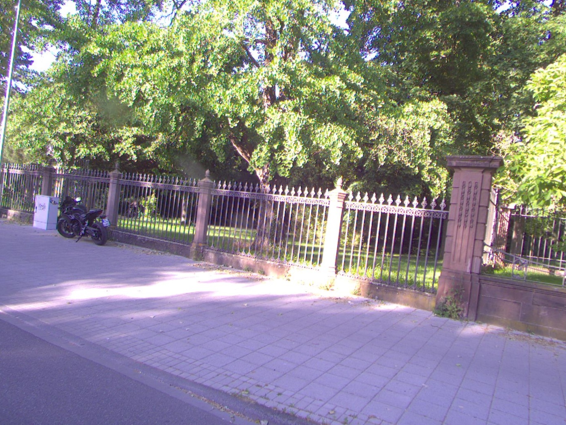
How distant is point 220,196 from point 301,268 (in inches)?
117

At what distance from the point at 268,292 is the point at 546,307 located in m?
4.62

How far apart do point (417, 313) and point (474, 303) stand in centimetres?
97

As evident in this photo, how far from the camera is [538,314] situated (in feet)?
21.0

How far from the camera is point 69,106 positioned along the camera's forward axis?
17.6 m

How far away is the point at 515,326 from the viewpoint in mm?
6542

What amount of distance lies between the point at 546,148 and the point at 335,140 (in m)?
4.00

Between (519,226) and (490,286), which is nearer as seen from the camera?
(490,286)

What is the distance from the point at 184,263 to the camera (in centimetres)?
963

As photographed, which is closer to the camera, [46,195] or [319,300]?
[319,300]

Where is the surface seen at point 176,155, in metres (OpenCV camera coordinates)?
(-7.28, -3.73, 27.95)

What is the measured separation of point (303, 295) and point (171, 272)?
289cm

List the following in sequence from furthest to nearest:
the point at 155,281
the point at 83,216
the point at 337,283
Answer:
the point at 83,216 → the point at 337,283 → the point at 155,281

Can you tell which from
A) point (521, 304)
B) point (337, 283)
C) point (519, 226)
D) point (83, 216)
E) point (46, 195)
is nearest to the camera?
point (521, 304)

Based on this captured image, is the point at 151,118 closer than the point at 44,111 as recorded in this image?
Yes

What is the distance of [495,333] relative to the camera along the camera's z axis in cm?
628

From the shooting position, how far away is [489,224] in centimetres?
719

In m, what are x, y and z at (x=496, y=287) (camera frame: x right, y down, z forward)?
(3.60, 1.21, 6.73)

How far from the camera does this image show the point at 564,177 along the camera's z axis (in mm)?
5203

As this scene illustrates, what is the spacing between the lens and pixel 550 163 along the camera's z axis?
5.19m

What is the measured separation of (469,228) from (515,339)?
6.12 ft

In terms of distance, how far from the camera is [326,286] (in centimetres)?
821

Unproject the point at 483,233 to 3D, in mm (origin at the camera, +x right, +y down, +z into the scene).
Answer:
(3415, 347, 6822)
